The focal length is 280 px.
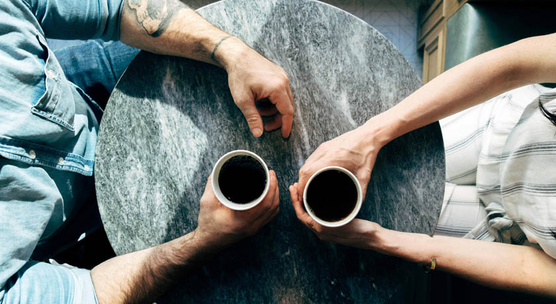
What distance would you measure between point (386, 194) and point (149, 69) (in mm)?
747

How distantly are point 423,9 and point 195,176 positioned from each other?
72.8 inches

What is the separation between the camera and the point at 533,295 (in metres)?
0.76

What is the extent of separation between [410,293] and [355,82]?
927 millimetres

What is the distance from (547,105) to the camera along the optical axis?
2.43 feet

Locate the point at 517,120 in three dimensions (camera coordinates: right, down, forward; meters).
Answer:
(0.78, -0.10, 0.91)

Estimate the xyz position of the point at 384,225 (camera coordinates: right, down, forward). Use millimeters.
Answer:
(294, 202, 769)

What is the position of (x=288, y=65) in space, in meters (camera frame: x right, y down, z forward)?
(0.03, -0.24, 0.78)

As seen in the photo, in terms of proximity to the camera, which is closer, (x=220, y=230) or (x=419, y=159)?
(x=220, y=230)

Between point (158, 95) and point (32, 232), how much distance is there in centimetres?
45

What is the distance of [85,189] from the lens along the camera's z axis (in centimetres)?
90

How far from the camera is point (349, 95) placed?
2.59ft

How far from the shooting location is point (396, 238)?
74 cm

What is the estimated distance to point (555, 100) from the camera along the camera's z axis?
0.73 m

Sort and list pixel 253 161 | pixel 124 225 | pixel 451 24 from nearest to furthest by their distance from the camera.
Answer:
1. pixel 253 161
2. pixel 124 225
3. pixel 451 24

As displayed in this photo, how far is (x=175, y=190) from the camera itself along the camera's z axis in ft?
2.47

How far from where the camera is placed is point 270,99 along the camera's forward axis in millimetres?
722

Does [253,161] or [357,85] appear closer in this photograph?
[253,161]

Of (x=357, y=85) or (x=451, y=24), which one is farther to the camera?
(x=451, y=24)

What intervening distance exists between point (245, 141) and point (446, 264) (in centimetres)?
66

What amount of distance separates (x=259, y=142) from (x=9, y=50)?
0.64 meters

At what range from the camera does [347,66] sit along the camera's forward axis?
0.79 meters

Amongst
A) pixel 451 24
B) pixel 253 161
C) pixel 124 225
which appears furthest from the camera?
pixel 451 24
